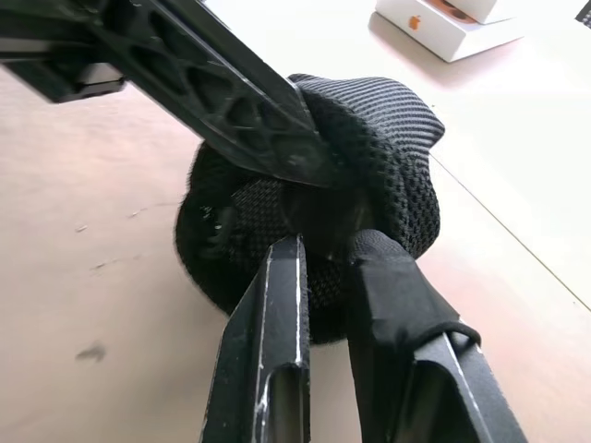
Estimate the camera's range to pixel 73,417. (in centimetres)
11 cm
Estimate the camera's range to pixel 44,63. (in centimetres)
9 cm
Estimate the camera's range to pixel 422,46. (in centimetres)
31 cm
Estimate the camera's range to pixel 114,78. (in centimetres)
11 cm
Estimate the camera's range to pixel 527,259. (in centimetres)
19 cm
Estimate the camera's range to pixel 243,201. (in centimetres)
13 cm
